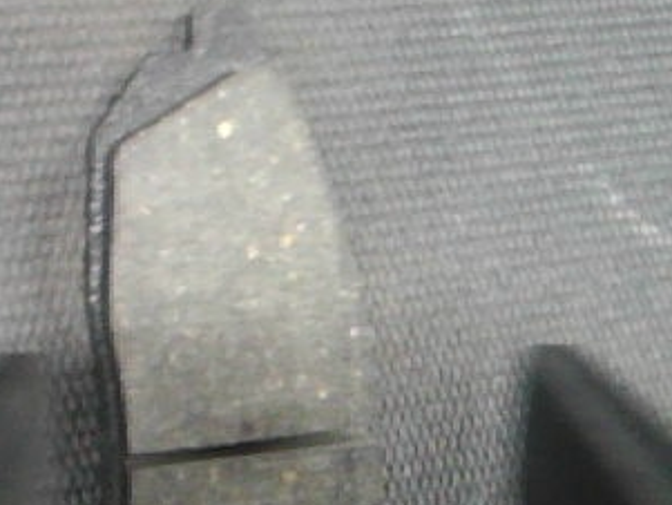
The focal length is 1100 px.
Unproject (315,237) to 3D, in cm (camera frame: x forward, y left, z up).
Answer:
(14.5, 0.3, 0.2)

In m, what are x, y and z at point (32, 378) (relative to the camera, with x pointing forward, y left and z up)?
(0.112, 0.031, -0.013)

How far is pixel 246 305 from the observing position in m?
0.14

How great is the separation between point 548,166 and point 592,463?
8.0 centimetres

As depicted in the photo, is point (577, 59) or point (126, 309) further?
point (577, 59)

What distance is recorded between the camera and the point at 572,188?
17.4cm

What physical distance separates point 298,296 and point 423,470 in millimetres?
40

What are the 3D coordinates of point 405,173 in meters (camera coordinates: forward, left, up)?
(0.165, -0.010, 0.012)

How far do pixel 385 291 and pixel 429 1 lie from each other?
4.4 cm

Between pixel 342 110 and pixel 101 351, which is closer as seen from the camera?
pixel 101 351

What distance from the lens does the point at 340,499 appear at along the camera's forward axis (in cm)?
14.3

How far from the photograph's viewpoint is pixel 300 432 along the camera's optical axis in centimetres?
14.3

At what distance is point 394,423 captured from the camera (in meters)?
0.17

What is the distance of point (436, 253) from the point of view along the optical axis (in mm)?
167

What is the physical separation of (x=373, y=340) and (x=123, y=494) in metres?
0.04

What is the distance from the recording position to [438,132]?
6.54 inches

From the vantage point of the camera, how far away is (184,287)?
0.14 meters

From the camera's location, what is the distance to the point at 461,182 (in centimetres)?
16.8

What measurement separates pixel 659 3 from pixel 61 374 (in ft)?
0.36

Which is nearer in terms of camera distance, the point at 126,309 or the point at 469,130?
the point at 126,309

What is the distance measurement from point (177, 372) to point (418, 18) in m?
0.07
